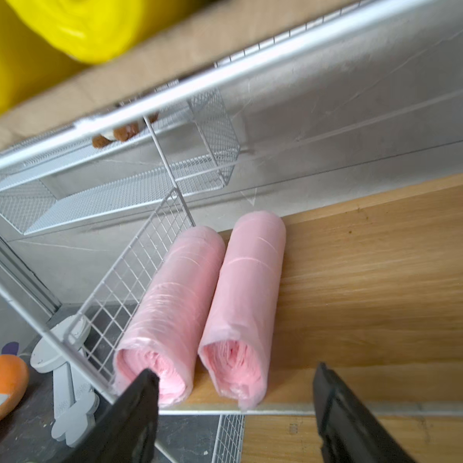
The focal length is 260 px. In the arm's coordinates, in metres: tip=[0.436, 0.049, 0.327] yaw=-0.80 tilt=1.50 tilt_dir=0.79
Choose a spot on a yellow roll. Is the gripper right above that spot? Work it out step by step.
Yellow roll: at (93, 29)
Going straight down, the gripper lands at: (282, 461)
Error right in the image ≈ -0.006 m
Error up in the image ≈ 0.024 m
Image right, in the arm's axes = (cos(yaw), sin(yaw)) = (cos(-0.80), sin(-0.80)) = (0.697, -0.717)
Image up, in the arm's axes = (-sin(yaw), cos(yaw)) = (0.717, 0.697)
Move = error right × image right + error up × image up = -0.006 × (0.697, -0.717) + 0.024 × (0.717, 0.697) = (0.013, 0.021) m
Target = tip + move = (0.436, 0.049) + (0.013, 0.021) = (0.449, 0.070) m
Distance to move = √(0.013² + 0.021²) = 0.025 m
Lined up (within 0.02 m)? 0.025 ≥ 0.02, so no
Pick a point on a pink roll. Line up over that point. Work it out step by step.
Pink roll: at (242, 375)
Going straight down, the gripper lands at: (282, 461)
Error right in the image ≈ -0.015 m
Error up in the image ≈ 0.036 m
Image right, in the arm's axes = (cos(yaw), sin(yaw)) = (cos(-0.80), sin(-0.80)) = (0.697, -0.717)
Image up, in the arm's axes = (-sin(yaw), cos(yaw)) = (0.717, 0.697)
Move = error right × image right + error up × image up = -0.015 × (0.697, -0.717) + 0.036 × (0.717, 0.697) = (0.015, 0.036) m
Target = tip + move = (0.436, 0.049) + (0.015, 0.036) = (0.451, 0.085) m
Distance to move = √(0.015² + 0.036²) = 0.039 m
Lined up to begin with (within 0.02 m)? 0.039 ≥ 0.02, so no
